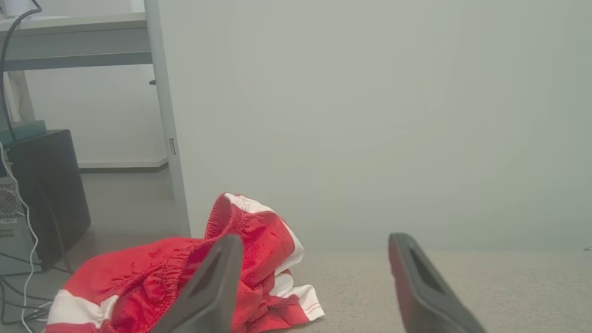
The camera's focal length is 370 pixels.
Pixel x=371, y=138 appears at a camera distance of 78.6 centimeters.
Of the garment at x=142, y=314 and pixel x=334, y=236, the lower depth value goes to the garment at x=142, y=314.
From where the picture was taken, pixel x=375, y=273 is about 45.6 centimeters away.
In camera coordinates, pixel x=515, y=290 has a depth of 38.6 centimeters.
From the camera's viewpoint, the farther of pixel x=387, y=69 and pixel x=125, y=274 is pixel x=387, y=69.
Measured from the camera, pixel x=71, y=254 is 154.4 centimeters away.
